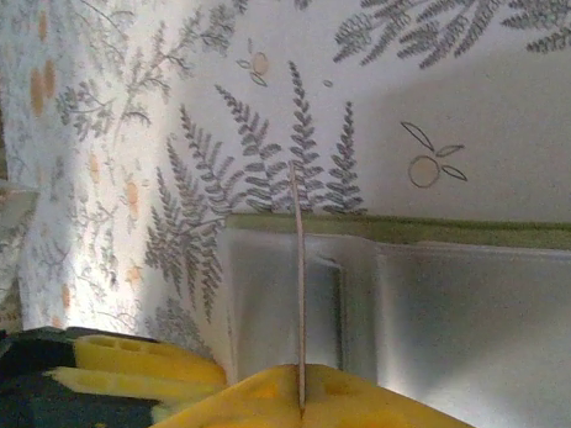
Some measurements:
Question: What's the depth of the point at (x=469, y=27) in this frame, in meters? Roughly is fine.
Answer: 0.10

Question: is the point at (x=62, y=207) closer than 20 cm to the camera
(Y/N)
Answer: N.

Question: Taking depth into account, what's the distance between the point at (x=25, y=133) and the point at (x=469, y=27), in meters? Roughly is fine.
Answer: 0.42

